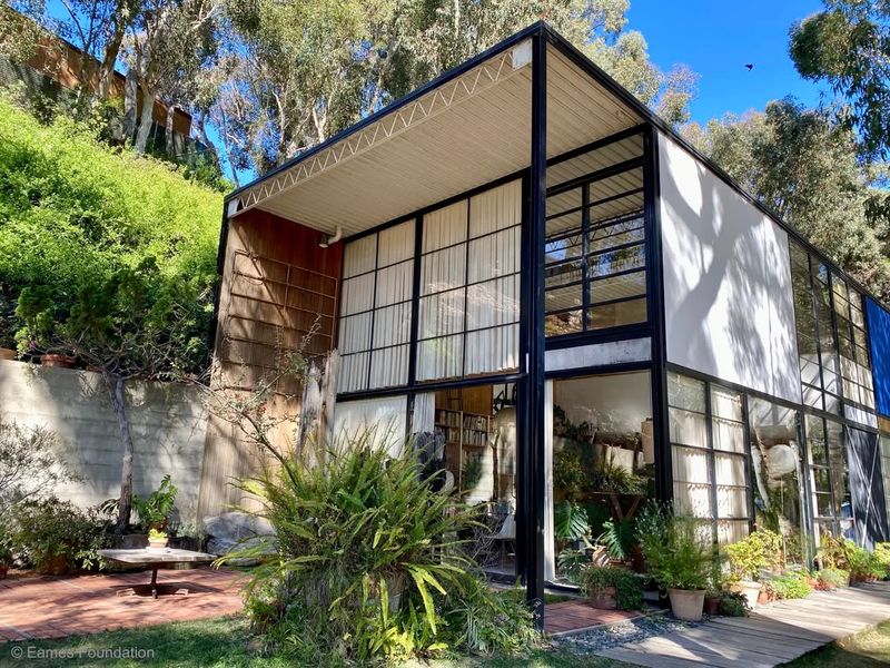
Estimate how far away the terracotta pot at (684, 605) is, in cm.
551.6
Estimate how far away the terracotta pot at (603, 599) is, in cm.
577.3
